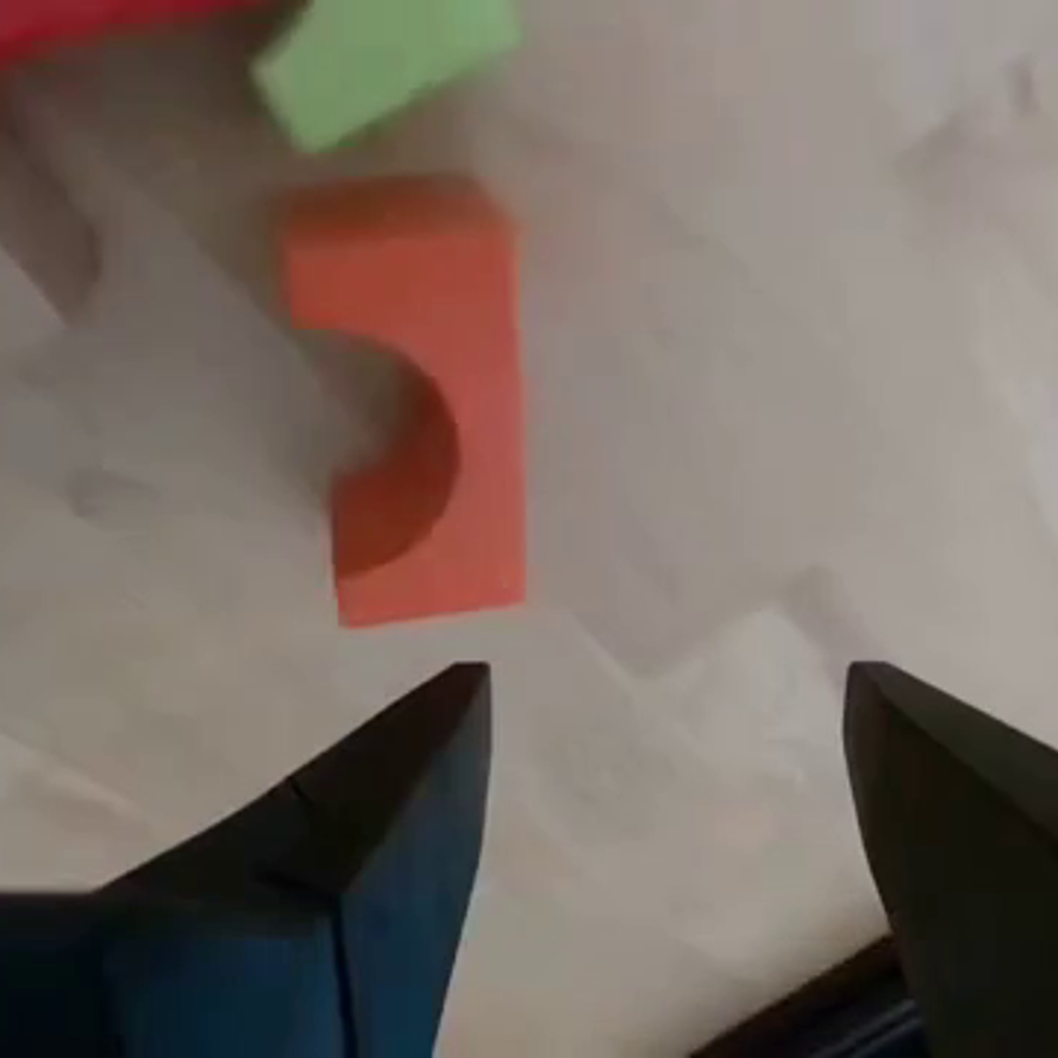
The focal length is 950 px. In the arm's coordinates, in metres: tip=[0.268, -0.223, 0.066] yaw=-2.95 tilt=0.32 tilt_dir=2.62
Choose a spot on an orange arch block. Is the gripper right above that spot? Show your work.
Orange arch block: at (392, 245)
Where the gripper would land: (540, 425)
Error right in the picture: about -0.024 m
Error up in the picture: about 0.041 m
Picture right, in the arm's axes = (cos(yaw), sin(yaw)) = (cos(-2.95), sin(-2.95)) = (-0.982, -0.190)
Picture up, in the arm's axes = (-sin(yaw), cos(yaw)) = (0.190, -0.982)
Move = error right * picture right + error up * picture up = -0.024 * (-0.982, -0.190) + 0.041 * (0.190, -0.982) = (0.031, -0.036) m
Goal = tip + move = (0.268, -0.223) + (0.031, -0.036) = (0.299, -0.259) m
Length of the move = sqrt(0.031^2 + (-0.036)^2) = 0.048 m
Lined up (within 0.02 m)? 0.048 >= 0.02, so no
